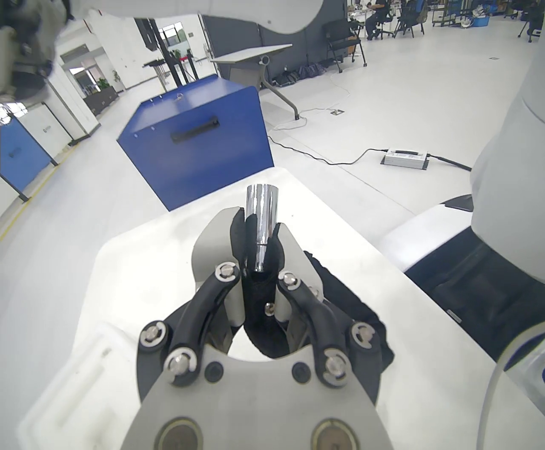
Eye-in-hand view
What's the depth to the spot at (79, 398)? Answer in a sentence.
That's 0.3 m.
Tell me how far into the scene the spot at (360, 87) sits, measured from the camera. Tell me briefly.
Around 2.7 m.
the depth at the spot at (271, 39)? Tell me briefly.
3.2 m, roughly.
